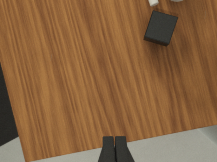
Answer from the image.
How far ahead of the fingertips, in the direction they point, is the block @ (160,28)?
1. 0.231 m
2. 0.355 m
1. 0.231 m

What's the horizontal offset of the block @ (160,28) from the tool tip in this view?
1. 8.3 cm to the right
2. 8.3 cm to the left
1. 8.3 cm to the right

